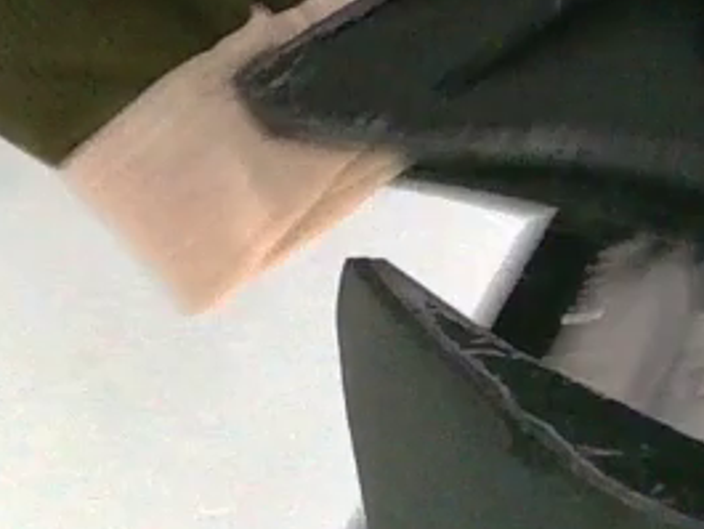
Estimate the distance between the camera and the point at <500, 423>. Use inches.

4 inches

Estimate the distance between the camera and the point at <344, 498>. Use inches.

12 inches

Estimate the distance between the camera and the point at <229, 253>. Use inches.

8 inches

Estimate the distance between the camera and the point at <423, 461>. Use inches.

5 inches

